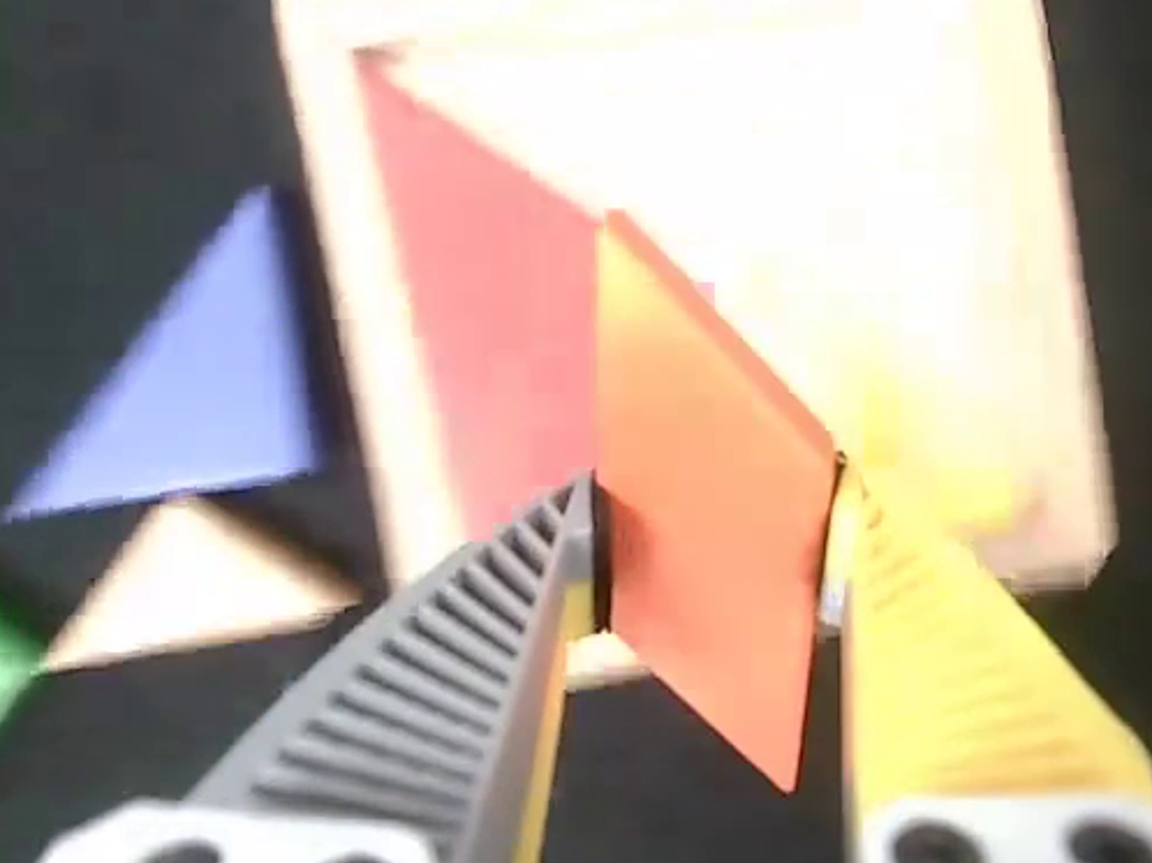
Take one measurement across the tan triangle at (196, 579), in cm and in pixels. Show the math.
True size: about 2.5 cm
Endpoints: (183, 501), (207, 643)
Size in pixels = sqrt((207 - 183)^2 + (643 - 501)^2) = 144 px
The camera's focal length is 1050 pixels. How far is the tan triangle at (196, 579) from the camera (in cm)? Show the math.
Distance from the camera = focal length * true size / size in pixels = 1050 * 2.5 / 144 = 18.2 cm
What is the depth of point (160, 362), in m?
0.168
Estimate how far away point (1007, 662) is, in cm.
9.6
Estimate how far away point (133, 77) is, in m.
0.166
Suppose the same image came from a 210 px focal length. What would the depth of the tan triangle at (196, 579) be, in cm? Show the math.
Distance from the camera = focal length * true size / size in pixels = 210 * 2.5 / 144 = 3.6 cm
